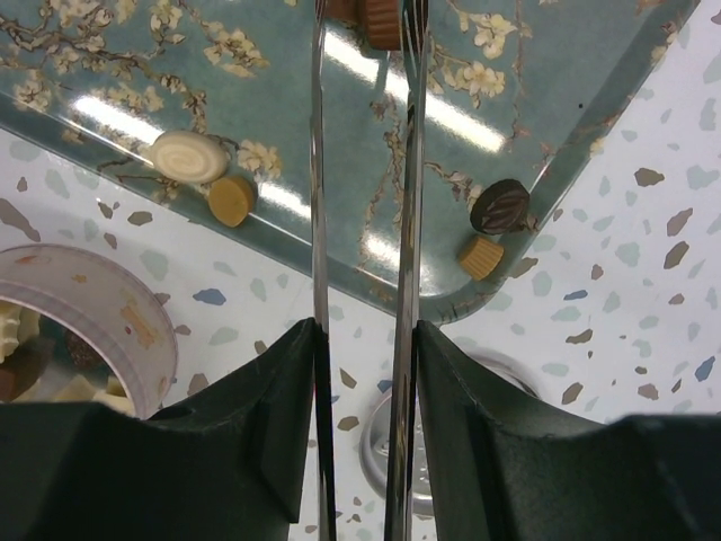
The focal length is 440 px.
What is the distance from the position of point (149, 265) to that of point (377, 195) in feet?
0.469

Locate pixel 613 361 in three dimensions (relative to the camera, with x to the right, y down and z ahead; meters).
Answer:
(0.177, 0.061, 0.318)

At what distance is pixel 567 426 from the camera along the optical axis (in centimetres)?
6.4

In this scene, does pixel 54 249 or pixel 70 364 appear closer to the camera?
pixel 54 249

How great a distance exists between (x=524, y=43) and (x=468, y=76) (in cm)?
3.3

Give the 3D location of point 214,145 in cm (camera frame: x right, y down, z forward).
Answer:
(-8.2, -6.9, 23.3)

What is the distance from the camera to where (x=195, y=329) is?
283 millimetres

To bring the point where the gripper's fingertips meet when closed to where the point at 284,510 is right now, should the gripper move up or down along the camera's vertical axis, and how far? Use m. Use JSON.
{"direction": "down", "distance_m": 0.031}

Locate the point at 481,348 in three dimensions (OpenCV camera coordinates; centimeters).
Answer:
(7.7, 4.9, 30.5)

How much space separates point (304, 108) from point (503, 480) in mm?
219

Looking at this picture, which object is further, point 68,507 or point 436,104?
point 436,104

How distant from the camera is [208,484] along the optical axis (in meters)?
0.054

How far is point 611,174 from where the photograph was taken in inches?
10.52

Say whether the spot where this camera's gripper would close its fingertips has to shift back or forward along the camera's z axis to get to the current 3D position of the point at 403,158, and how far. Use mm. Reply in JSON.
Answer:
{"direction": "forward", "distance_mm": 98}

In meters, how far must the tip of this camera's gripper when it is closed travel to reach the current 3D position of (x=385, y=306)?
0.119

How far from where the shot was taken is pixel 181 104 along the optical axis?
0.228 meters

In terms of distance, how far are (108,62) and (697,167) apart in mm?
339

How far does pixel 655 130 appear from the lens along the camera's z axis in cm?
25.9

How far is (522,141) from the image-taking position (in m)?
0.250

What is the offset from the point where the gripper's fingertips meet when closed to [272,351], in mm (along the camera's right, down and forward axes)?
(-23, 1, -38)

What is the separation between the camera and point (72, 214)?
9.85 inches

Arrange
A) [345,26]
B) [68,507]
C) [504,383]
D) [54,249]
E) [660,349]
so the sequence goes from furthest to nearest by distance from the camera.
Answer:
[660,349], [54,249], [345,26], [504,383], [68,507]

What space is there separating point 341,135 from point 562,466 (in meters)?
0.221

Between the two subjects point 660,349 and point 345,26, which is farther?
point 660,349

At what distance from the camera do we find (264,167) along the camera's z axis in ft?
0.801

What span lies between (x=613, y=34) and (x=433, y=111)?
0.104 m

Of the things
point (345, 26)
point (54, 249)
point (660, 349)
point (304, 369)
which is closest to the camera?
point (304, 369)
